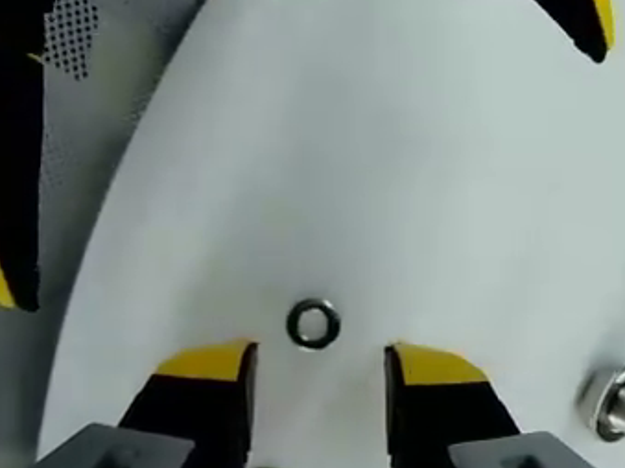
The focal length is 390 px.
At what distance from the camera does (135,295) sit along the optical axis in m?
0.149

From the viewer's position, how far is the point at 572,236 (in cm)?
14.0

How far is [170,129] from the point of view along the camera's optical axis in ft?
0.506

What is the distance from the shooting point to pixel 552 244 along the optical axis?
0.461 ft

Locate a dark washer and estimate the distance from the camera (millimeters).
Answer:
[310,323], 144 millimeters

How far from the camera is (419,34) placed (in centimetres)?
15.1

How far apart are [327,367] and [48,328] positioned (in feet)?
0.446

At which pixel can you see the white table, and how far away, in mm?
(439,150), 147 mm

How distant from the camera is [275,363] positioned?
0.472ft

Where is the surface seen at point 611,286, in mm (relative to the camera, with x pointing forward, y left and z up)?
(137, -133, -29)

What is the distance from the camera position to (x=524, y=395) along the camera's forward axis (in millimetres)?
137

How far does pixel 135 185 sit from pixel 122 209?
0.012 m

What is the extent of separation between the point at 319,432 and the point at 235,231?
0.086 meters

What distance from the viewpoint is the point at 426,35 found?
15.1 centimetres

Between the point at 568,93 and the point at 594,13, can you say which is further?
the point at 568,93

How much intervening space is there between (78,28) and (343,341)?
0.168 metres

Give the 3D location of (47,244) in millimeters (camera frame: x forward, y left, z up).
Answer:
(153, 123, -9)

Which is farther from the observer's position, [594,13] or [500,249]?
[500,249]
